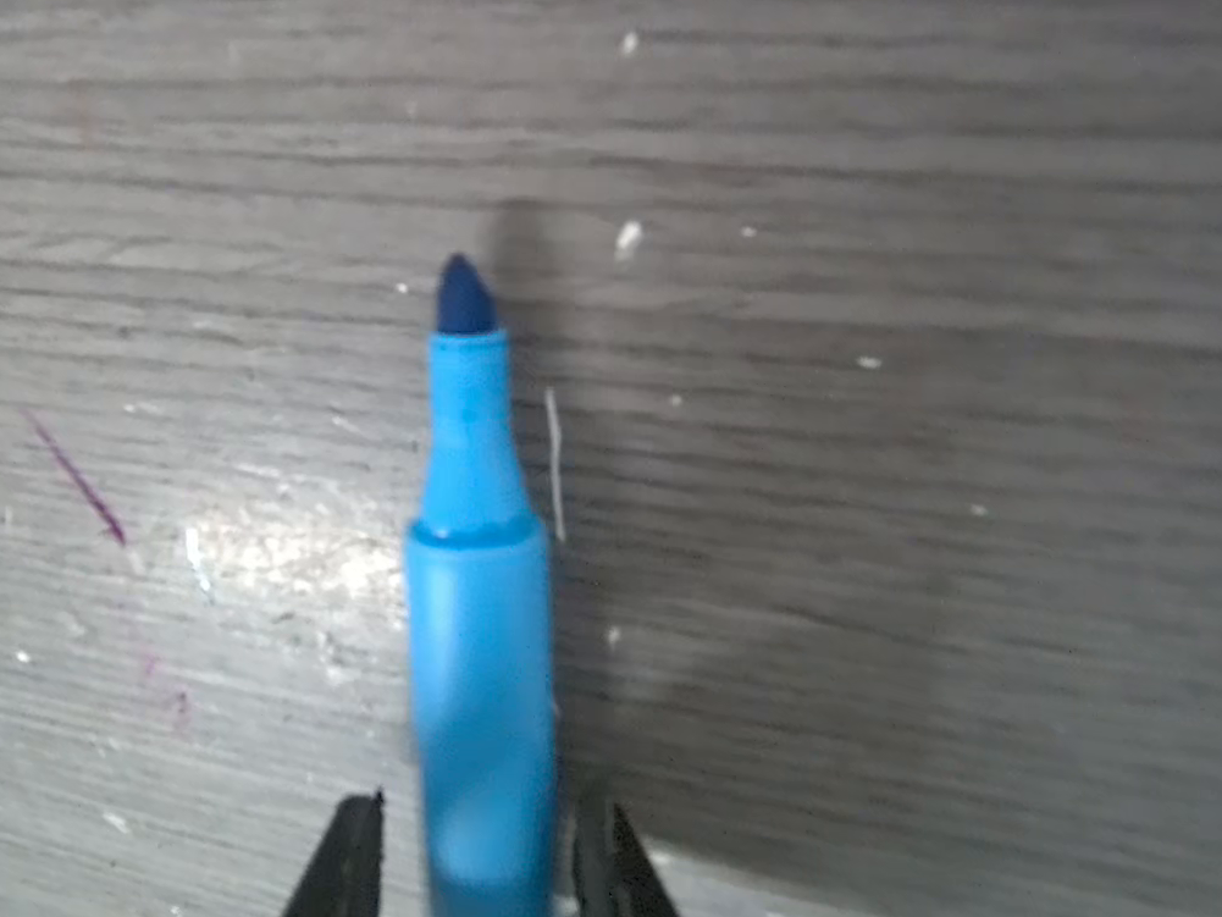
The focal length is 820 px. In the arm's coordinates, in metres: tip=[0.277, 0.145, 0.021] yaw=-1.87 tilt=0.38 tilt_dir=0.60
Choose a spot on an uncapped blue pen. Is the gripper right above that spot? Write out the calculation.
Uncapped blue pen: at (479, 618)
Where the gripper would land: (480, 835)
Error right in the picture ≈ 0.002 m
Error up in the picture ≈ 0.030 m
Picture right, in the arm's axes = (cos(yaw), sin(yaw)) = (cos(-1.87), sin(-1.87)) = (-0.295, -0.956)
Picture up, in the arm's axes = (-sin(yaw), cos(yaw)) = (0.956, -0.295)
Move = error right × picture right + error up × picture up = 0.002 × (-0.295, -0.956) + 0.030 × (0.956, -0.295) = (0.028, -0.011) m
Goal = tip + move = (0.277, 0.145) + (0.028, -0.011) = (0.305, 0.134) m
Length of the move = √(0.028² + (-0.011)²) = 0.030 m
Lined up (within 0.02 m)? 0.030 ≥ 0.02, so no
